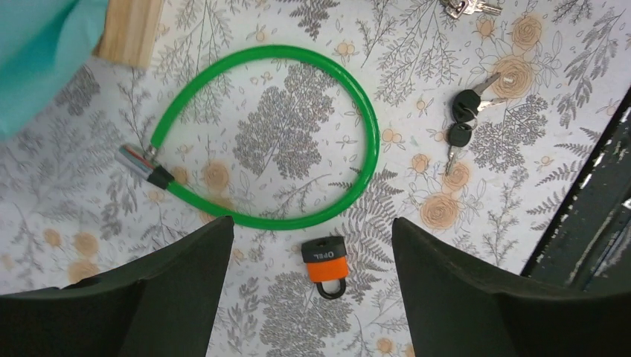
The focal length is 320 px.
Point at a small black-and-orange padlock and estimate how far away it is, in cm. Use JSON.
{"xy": [323, 251], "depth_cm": 32.6}
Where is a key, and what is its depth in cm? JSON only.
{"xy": [460, 130], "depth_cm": 31.1}
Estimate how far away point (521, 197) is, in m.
0.330
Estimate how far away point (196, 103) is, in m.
0.321
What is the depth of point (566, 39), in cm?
29.4
